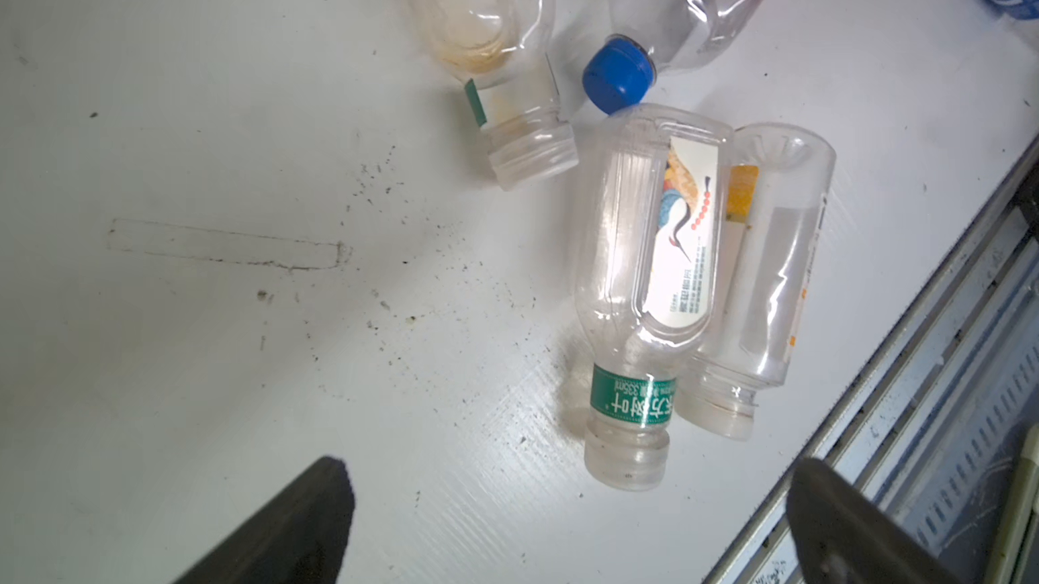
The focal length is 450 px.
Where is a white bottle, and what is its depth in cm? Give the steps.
Pixel: (655, 180)
Opposite edges: (618, 487), (664, 107)
Span in pixels = √((664 − 618)² + (487 − 107)²) = 383 px
True span ≈ 15.8 cm
Depth = focal length × true span ÷ span in pixels = 450 × 15.8 ÷ 383 = 18.6 cm
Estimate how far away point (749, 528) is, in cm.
27.0
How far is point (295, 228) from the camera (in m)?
0.200
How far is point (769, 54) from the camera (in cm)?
28.7
